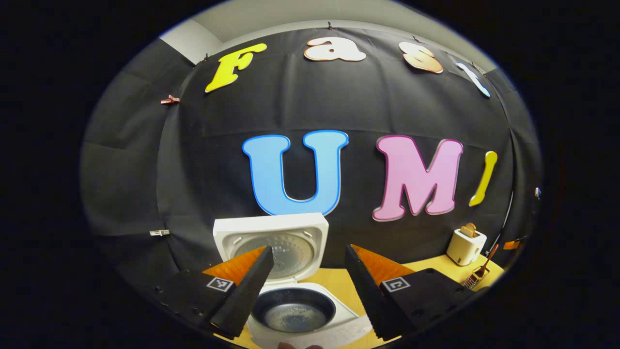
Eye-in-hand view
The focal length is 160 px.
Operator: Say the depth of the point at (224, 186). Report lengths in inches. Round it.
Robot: 20 inches.
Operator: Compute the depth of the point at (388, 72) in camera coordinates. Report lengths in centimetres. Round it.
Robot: 36 centimetres.
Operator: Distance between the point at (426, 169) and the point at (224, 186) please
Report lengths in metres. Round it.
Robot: 0.70 metres.
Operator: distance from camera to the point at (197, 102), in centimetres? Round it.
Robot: 47 centimetres.
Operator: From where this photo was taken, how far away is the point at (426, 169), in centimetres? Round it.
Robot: 38 centimetres.
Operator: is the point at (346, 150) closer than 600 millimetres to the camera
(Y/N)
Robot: Y.
